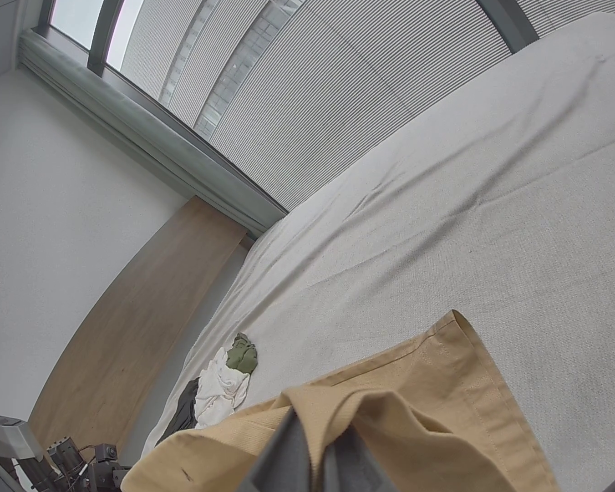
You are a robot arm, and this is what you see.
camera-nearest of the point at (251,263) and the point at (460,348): the point at (460,348)
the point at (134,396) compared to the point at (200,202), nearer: the point at (134,396)
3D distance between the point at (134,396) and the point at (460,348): 111.1cm
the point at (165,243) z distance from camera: 110.3cm
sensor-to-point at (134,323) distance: 84.5cm
